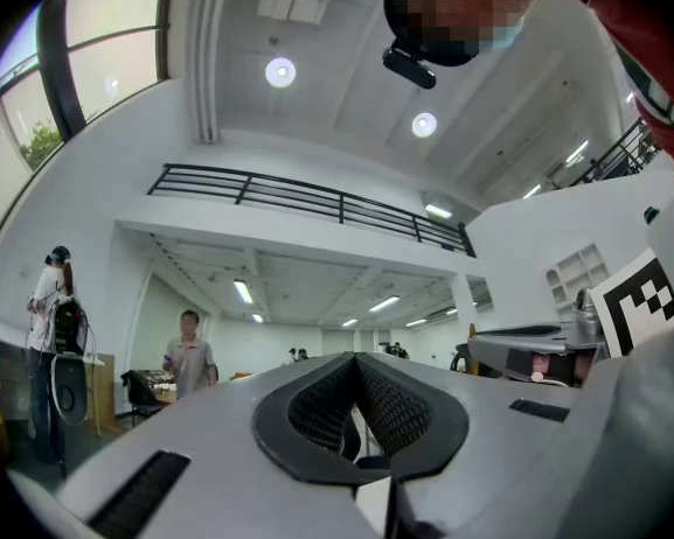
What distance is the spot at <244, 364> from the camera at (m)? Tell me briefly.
Looks like 5.25 m.
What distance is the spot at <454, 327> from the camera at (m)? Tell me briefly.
Looks like 5.67 m.
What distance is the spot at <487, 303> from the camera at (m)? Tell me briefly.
Looks like 4.44 m.
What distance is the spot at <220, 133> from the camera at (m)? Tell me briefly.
Looks like 2.64 m.
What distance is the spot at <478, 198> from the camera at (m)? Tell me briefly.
Looks like 4.70 m.
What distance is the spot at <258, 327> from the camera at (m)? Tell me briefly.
Looks like 5.88 m.
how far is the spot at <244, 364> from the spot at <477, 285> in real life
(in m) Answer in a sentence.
They're about 7.30 m apart.
